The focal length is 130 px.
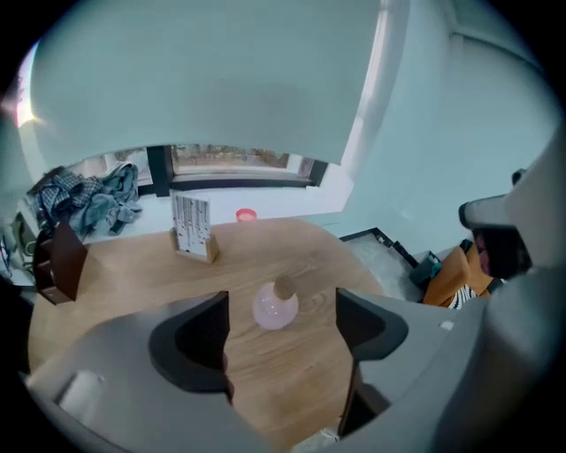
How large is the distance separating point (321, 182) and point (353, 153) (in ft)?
0.986

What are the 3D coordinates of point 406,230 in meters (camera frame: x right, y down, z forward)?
(1.294, 0.049, 1.102)

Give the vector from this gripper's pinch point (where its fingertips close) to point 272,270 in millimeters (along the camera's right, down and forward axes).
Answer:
(-30, 48, 184)

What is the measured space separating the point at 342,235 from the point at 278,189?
0.666 m

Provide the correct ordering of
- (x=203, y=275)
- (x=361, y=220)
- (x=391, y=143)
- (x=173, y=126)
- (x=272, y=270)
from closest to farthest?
1. (x=203, y=275)
2. (x=272, y=270)
3. (x=173, y=126)
4. (x=391, y=143)
5. (x=361, y=220)

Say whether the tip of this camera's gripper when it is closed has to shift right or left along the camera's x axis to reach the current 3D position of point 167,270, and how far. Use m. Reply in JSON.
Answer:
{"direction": "left", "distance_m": 0.251}

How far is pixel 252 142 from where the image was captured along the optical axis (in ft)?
1.594

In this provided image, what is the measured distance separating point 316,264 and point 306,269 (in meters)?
0.034

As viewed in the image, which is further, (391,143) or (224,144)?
(391,143)

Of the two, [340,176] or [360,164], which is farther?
[340,176]

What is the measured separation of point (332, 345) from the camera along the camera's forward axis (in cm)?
18.5

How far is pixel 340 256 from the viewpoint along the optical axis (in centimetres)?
37.9

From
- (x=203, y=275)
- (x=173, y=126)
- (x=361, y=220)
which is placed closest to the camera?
(x=203, y=275)

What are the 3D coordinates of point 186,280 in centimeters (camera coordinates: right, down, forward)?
(-19.4, 10.9, 22.3)

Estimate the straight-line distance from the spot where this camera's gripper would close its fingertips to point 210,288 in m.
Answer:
0.199

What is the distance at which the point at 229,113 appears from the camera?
0.386 meters

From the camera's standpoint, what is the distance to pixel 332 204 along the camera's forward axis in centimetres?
82.1

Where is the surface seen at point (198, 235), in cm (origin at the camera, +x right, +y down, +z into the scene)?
(-17.0, 2.0, 24.4)

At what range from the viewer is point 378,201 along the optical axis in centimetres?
96.0

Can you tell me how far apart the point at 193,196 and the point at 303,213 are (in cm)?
52.7

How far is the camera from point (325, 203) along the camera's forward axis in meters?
0.807

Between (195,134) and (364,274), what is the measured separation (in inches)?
29.15

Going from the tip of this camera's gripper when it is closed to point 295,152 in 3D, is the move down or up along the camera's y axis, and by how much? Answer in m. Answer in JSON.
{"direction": "up", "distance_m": 0.393}

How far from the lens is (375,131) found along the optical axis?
1.701 ft

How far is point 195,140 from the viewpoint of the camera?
40.2 cm

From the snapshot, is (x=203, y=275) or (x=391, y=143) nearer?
(x=203, y=275)

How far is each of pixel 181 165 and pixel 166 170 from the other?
0.181m
